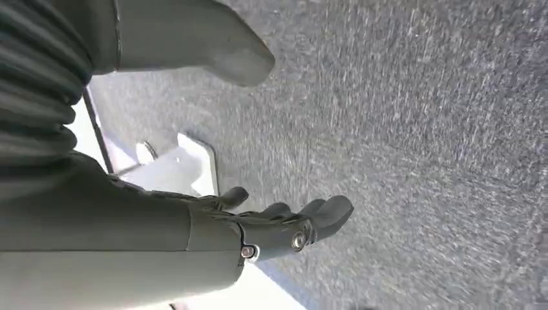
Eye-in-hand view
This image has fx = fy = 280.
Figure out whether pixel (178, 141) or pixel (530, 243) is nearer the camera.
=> pixel (530, 243)
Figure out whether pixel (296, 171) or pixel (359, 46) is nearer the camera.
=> pixel (359, 46)
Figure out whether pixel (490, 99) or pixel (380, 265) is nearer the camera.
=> pixel (490, 99)
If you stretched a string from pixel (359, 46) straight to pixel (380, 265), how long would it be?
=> 586 mm
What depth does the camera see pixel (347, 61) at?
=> 639 mm
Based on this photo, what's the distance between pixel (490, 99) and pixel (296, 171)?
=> 539 mm
